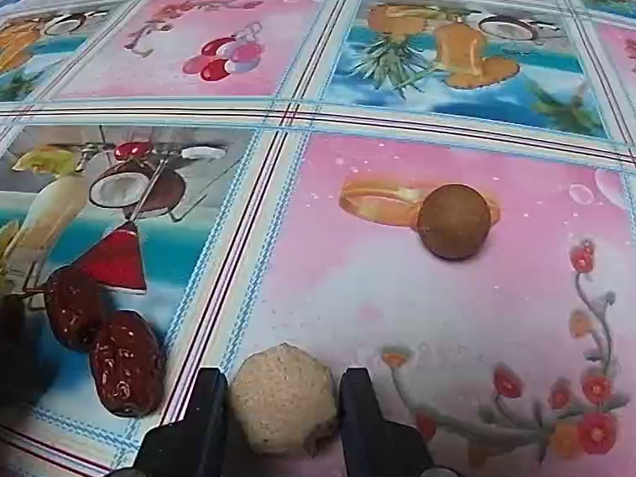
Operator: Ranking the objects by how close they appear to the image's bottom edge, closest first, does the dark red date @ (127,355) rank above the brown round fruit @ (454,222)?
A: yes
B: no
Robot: A
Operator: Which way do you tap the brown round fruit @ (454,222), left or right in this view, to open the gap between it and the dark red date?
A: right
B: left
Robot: A
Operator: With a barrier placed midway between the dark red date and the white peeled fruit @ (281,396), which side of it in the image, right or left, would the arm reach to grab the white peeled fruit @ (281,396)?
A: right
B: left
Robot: A
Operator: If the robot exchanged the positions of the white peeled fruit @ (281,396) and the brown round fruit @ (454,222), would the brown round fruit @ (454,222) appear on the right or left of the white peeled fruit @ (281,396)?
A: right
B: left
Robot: B
